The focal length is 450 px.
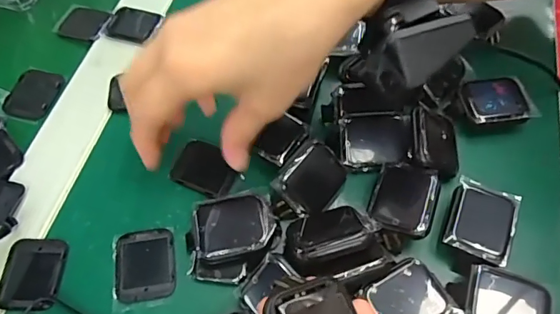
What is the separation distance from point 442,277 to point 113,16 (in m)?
0.300

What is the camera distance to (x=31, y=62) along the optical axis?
0.383 m

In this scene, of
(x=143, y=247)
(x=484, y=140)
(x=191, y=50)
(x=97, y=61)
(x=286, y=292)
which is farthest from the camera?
(x=97, y=61)

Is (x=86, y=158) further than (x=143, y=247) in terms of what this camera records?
Yes

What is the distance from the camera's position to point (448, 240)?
25.3 cm

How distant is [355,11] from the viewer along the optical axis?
8.30 inches

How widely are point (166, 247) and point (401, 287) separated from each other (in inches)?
5.25

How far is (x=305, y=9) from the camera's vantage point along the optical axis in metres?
0.205

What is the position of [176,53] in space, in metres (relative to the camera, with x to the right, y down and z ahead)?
(-0.048, -0.048, 0.210)

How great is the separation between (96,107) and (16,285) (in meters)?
0.126

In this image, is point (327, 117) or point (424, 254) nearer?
point (424, 254)

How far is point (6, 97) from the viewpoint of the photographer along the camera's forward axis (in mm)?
326

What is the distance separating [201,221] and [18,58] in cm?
24.4

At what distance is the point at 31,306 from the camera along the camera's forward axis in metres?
0.246

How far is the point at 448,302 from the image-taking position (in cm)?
23.4

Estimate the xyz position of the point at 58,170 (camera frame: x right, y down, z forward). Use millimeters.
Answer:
(-142, 9, 292)

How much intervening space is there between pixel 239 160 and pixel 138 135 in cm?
5.8

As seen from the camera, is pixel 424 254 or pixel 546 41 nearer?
pixel 424 254

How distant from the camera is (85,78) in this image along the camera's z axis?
1.082ft

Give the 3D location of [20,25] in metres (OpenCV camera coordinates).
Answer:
(-0.218, -0.111, 0.381)

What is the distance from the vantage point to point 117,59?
33.6 cm

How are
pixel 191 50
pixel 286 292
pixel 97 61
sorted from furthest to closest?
pixel 97 61
pixel 191 50
pixel 286 292

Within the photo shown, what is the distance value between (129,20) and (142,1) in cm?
2.1
